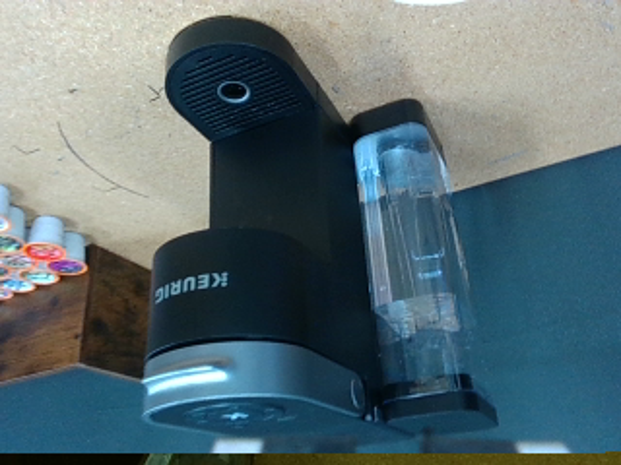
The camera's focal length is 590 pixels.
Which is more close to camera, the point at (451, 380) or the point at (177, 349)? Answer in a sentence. The point at (177, 349) is closer.
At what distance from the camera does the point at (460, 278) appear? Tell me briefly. Close to 21.7 inches.
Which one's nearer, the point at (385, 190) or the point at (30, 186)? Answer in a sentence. The point at (385, 190) is nearer the lens.
